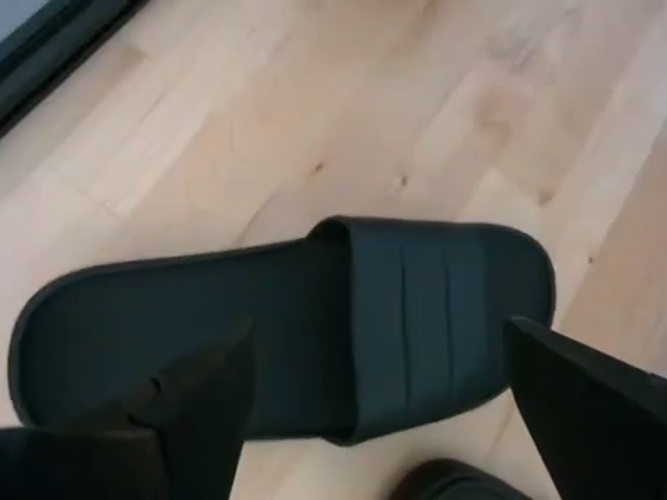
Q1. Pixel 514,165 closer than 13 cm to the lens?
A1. no

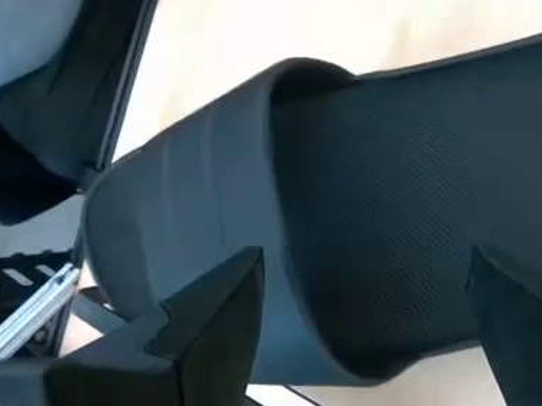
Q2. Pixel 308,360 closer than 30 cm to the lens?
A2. yes

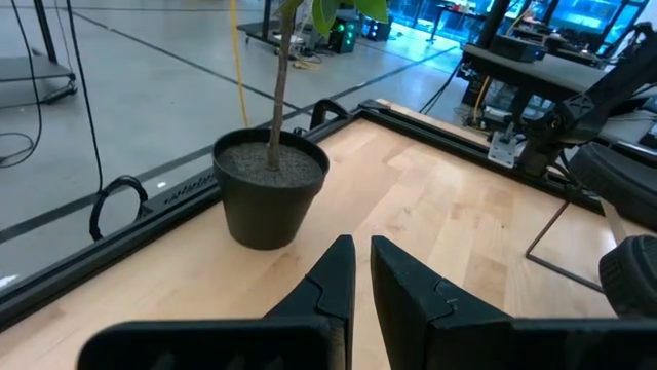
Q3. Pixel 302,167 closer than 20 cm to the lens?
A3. no

